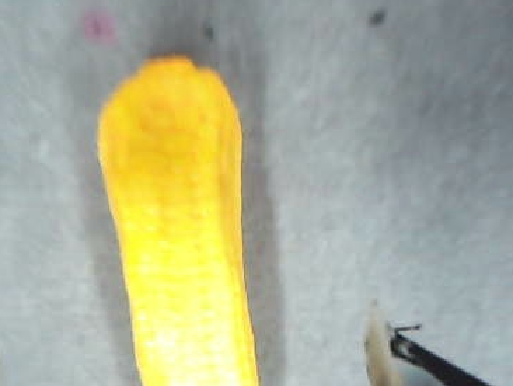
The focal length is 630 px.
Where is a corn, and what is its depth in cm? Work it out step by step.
Pixel: (178, 319)
Endpoints: (125, 285), (244, 277)
Apparent size = √((244 − 125)² + (285 − 277)²) = 119 px
Real size ≈ 3.4 cm
Depth = focal length × real size ÷ apparent size = 630 × 3.4 ÷ 119 = 18.0 cm
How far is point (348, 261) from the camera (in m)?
0.21
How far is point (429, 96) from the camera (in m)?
0.20
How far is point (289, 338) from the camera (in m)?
0.21
